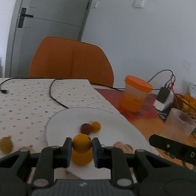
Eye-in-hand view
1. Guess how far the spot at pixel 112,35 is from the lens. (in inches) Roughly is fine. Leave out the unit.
49
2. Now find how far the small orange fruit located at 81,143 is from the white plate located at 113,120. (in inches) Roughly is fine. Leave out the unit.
8
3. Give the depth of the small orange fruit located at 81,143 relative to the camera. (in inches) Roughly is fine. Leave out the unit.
5
